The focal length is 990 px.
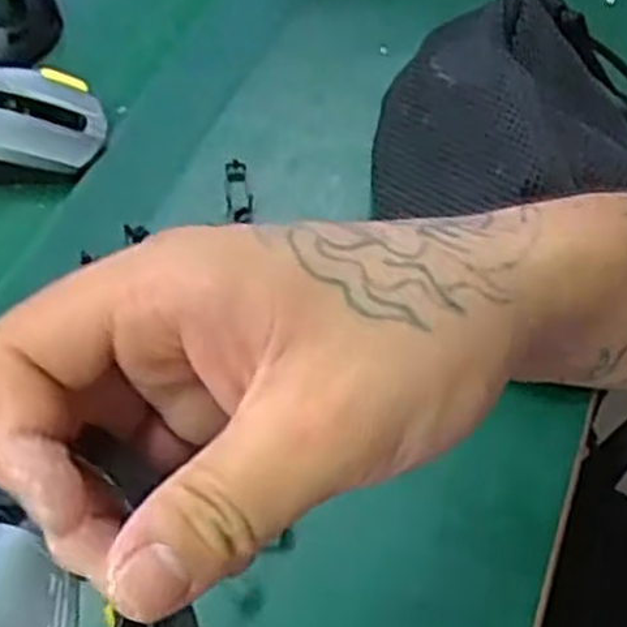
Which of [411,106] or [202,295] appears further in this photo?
[411,106]

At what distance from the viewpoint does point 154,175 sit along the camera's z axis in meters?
0.558

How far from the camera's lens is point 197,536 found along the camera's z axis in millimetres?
220

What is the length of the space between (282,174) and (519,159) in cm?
14.8

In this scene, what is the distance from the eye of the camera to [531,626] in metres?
0.420

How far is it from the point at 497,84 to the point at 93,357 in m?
0.316

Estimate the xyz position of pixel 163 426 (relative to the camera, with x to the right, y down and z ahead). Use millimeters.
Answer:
(-38, 29, 256)

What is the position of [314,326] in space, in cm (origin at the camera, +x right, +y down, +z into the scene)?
(0.0, 0.3, 22.0)

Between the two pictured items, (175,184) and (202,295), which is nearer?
(202,295)

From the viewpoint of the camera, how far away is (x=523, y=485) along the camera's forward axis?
1.488 feet

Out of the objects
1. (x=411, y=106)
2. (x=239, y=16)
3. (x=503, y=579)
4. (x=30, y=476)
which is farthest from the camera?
(x=239, y=16)

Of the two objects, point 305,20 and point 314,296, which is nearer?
point 314,296

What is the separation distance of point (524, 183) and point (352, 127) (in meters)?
0.150

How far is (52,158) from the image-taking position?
54.0cm

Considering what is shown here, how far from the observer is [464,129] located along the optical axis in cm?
48.6

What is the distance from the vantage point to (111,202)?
548mm

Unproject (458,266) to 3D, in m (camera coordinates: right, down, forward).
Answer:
(0.034, -0.011, 0.233)

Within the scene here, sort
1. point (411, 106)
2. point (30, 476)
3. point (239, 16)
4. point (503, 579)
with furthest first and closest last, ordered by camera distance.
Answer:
1. point (239, 16)
2. point (411, 106)
3. point (503, 579)
4. point (30, 476)

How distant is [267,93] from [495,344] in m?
0.387

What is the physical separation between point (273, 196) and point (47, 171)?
0.121 metres

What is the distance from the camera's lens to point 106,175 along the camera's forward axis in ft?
1.826

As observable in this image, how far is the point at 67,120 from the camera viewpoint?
553 millimetres

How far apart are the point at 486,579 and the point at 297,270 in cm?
25.5
